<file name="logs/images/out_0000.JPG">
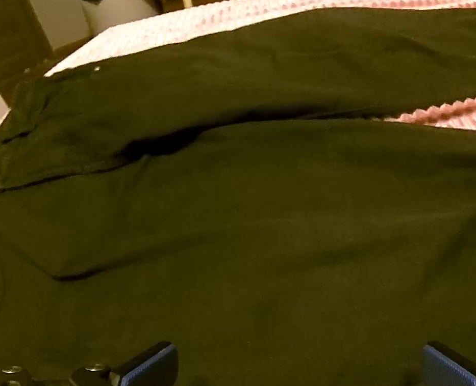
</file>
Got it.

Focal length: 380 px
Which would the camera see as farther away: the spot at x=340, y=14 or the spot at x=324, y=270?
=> the spot at x=340, y=14
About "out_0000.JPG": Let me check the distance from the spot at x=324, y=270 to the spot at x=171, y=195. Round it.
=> 5 in
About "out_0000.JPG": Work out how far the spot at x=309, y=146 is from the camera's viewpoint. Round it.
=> 11 in
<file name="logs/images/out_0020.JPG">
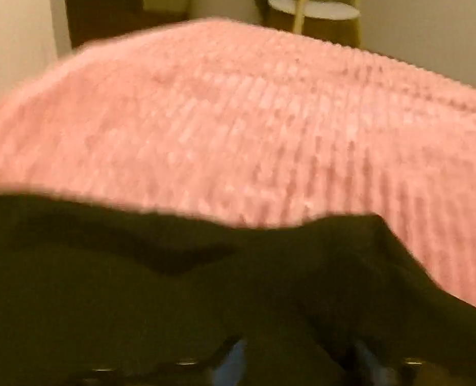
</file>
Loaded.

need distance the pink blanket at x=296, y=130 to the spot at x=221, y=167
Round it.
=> 3 in
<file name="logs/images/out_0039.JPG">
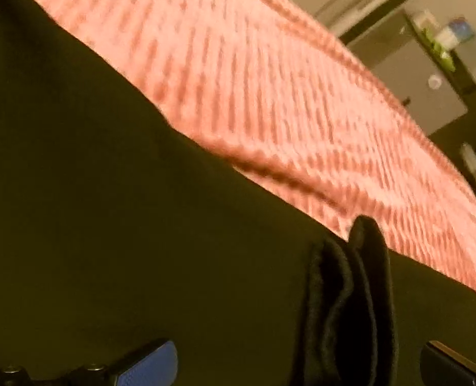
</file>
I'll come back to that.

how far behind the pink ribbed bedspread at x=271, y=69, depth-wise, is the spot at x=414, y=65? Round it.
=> 38 in
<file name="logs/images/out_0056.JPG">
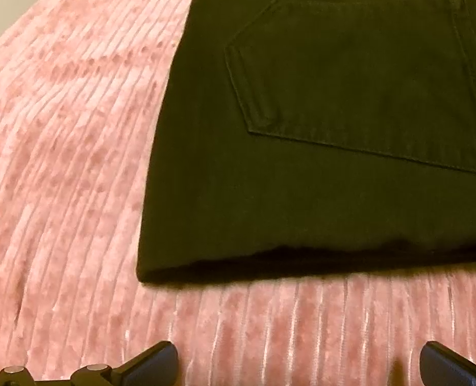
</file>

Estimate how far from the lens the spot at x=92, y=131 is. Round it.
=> 10 in
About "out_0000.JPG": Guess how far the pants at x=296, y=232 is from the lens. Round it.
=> 9 in
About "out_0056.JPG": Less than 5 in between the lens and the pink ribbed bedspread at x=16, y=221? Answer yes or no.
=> no
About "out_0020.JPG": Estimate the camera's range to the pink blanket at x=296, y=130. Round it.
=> 12 in
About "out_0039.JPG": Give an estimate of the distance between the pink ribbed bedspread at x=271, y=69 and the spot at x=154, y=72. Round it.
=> 5 in
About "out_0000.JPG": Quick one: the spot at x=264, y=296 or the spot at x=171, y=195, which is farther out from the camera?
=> the spot at x=171, y=195
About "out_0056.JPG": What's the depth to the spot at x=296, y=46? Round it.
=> 9 in
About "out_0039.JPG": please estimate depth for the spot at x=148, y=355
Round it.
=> 4 in
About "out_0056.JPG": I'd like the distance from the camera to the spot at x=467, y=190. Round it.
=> 6 in
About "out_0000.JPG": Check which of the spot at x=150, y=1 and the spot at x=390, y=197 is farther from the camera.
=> the spot at x=150, y=1
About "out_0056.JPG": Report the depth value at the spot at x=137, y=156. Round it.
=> 10 in
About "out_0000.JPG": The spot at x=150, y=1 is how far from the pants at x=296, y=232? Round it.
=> 70 in
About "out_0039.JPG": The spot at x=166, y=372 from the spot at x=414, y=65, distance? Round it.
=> 57 in
